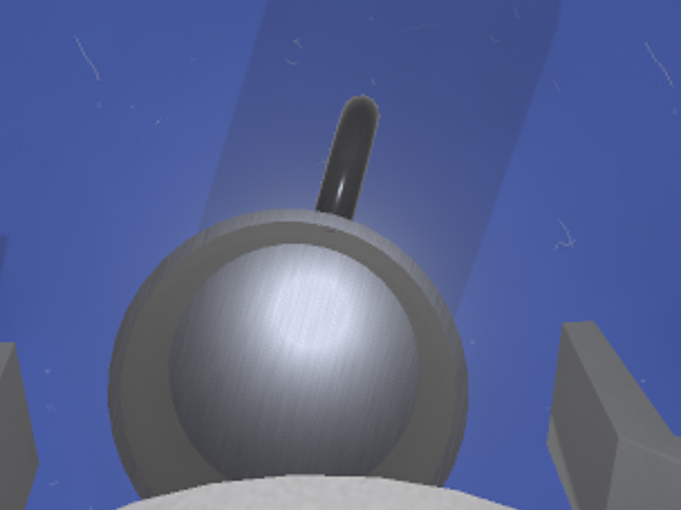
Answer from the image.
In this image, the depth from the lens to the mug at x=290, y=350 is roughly 28 centimeters.
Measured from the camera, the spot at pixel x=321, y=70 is 29 centimeters away.
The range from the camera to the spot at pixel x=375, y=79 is 29 centimeters.
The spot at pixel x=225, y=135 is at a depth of 29 centimeters.
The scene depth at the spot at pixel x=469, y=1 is 30 centimeters.
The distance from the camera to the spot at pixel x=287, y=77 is 29 centimeters.
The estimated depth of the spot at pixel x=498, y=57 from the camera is 30 centimeters.
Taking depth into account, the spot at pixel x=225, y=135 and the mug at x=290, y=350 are 7 centimeters apart.
